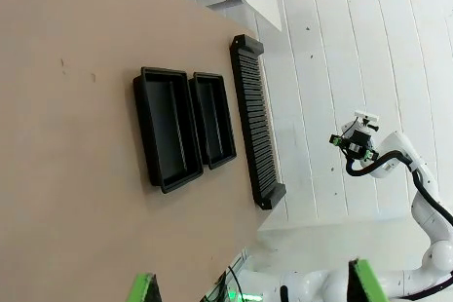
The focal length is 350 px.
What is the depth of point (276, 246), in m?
2.22
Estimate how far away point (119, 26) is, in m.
0.47
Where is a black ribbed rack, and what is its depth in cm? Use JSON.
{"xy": [268, 190], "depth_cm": 101.0}
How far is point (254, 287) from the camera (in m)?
1.08
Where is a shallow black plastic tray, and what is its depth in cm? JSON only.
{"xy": [162, 90], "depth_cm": 57.2}
